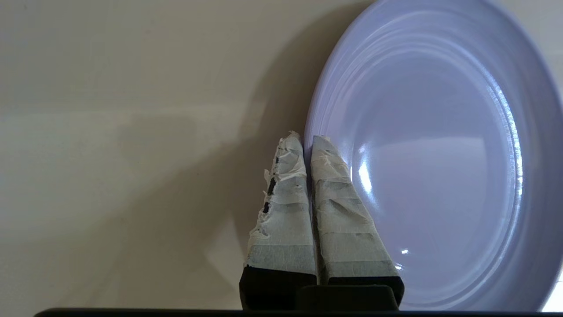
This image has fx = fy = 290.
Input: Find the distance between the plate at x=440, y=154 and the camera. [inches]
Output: 7.5 inches
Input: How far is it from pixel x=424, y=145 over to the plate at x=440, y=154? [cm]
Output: 1.4 centimetres
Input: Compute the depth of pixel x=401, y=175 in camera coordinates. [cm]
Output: 18.2 centimetres
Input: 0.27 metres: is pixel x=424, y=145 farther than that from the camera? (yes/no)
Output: No
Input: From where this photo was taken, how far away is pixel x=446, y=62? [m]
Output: 0.187 metres
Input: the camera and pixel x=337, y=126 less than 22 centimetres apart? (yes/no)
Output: Yes
